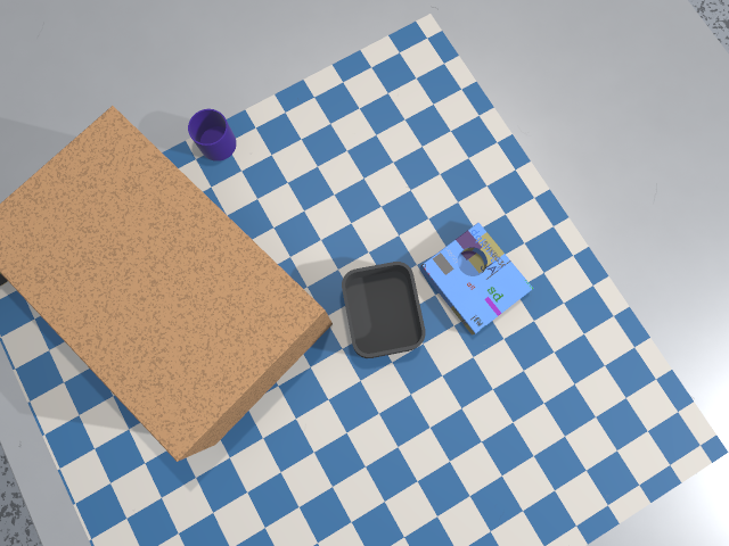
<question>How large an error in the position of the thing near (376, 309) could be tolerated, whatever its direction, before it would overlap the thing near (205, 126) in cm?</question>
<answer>14 cm</answer>
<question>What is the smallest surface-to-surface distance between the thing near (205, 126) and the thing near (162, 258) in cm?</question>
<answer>3 cm</answer>
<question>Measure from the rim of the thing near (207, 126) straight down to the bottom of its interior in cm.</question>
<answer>3 cm</answer>
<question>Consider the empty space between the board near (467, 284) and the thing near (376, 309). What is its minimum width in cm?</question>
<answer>1 cm</answer>
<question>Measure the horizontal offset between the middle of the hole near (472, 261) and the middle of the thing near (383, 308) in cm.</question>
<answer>8 cm</answer>
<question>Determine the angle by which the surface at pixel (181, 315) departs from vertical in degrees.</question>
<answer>90°</answer>
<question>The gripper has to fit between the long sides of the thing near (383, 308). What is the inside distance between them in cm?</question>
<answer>5 cm</answer>
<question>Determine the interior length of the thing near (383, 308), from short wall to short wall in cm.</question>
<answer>6 cm</answer>
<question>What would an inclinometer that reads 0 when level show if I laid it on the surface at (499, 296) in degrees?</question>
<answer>0°</answer>
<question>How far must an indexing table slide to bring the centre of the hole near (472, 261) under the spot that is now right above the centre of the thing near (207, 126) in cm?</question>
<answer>23 cm</answer>
